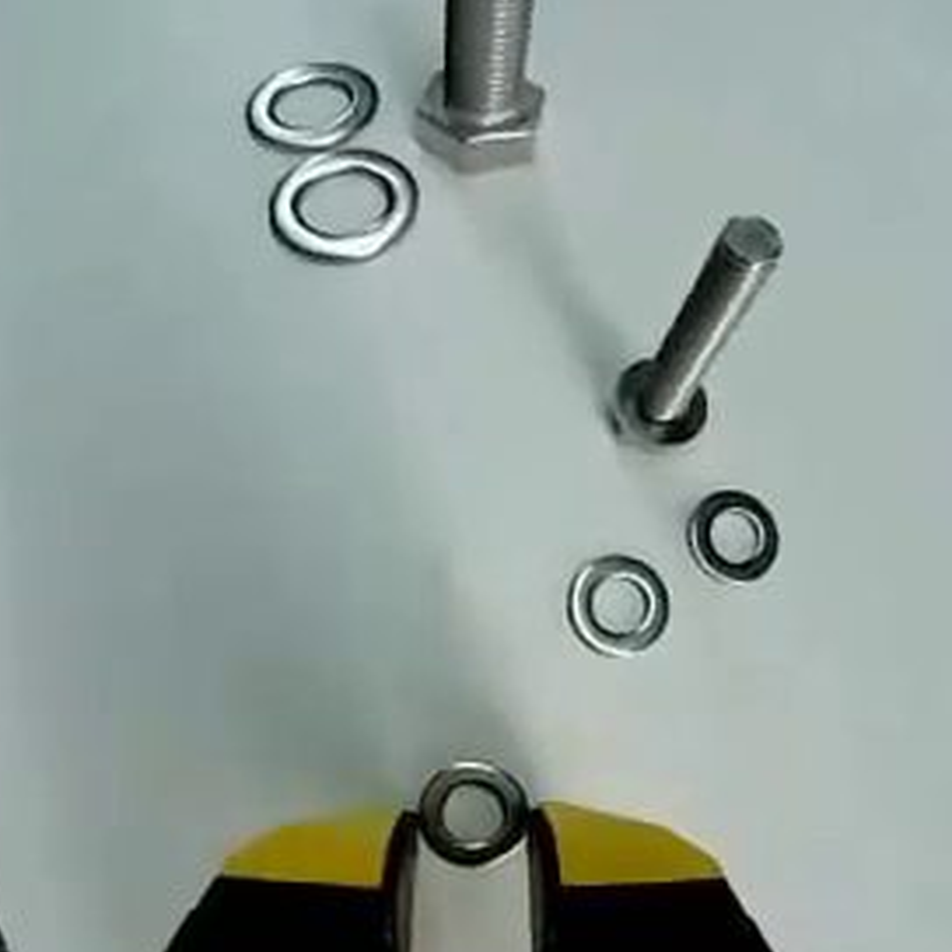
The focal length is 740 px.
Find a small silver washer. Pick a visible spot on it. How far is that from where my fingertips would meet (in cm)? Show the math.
Where the fingertips would meet: pixel (495, 794), depth ≈ 12.8 cm
Small silver washer: pixel (614, 568), depth ≈ 14.0 cm
Forward = object depth - fingertip depth = 14.0 - 12.8 = 1.2 cm
Right of the fingertips ≈ 2.3 cm
Down from the fingertips ≈ -4.1 cm
Distance = √(forward² + right² + down²) = √(1.2² + 2.3² + (-4.1)²) = 4.9 cm
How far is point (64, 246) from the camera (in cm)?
16.7
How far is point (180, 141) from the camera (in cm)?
17.8
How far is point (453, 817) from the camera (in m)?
0.125
